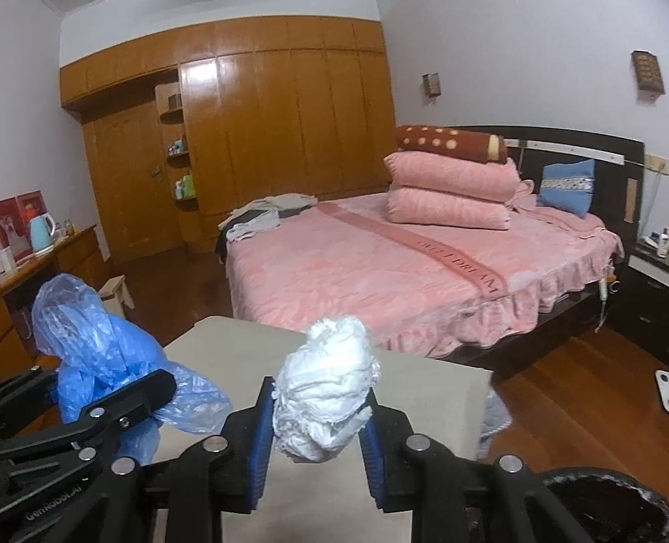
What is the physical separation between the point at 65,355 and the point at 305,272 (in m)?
0.875

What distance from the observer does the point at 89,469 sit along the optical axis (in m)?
0.058

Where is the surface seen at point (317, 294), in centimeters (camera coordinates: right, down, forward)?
(-4.5, 6.2, 82.7)

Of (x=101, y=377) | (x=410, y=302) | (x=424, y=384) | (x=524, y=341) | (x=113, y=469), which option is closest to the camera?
(x=113, y=469)

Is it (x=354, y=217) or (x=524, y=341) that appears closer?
(x=524, y=341)

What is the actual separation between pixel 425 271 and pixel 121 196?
11.621 ft

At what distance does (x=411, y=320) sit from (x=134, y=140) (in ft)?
11.908

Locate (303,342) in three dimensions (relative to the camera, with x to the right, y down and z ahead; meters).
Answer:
(-0.057, 0.129, 0.561)

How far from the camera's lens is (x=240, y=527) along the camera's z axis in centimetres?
23.1

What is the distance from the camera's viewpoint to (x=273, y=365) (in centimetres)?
50.1

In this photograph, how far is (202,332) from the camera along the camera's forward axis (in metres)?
0.617

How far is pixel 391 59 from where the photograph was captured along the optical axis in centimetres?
305.4

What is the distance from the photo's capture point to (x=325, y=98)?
3.047 m

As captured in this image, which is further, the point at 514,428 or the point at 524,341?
the point at 524,341

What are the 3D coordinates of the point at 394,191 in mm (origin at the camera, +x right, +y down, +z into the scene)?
(292, -395, 1478)

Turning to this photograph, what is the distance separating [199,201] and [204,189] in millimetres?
128

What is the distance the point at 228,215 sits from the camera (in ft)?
10.095

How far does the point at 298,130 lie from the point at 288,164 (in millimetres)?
390

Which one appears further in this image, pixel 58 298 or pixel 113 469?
pixel 58 298

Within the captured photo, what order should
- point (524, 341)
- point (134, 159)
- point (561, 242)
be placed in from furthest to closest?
point (134, 159)
point (561, 242)
point (524, 341)

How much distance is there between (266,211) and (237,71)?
1957 mm

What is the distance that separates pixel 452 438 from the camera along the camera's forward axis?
32.8 cm

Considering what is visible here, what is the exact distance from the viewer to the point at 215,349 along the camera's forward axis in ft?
1.819
